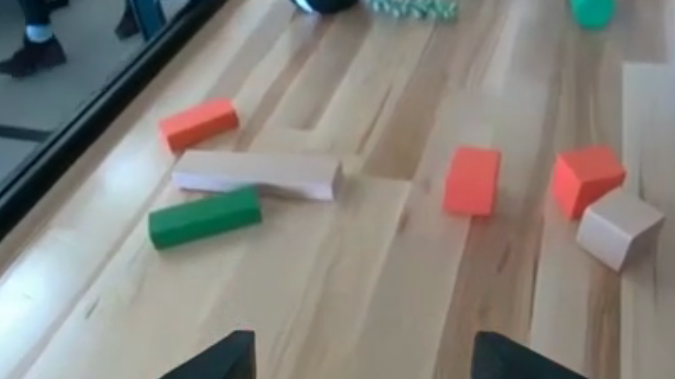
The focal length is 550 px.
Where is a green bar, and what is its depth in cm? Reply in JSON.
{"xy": [196, 219], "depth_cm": 36.2}
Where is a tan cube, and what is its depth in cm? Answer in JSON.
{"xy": [621, 219], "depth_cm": 29.5}
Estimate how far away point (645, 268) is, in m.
0.31
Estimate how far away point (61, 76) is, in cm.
245.4
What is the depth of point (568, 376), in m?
0.09
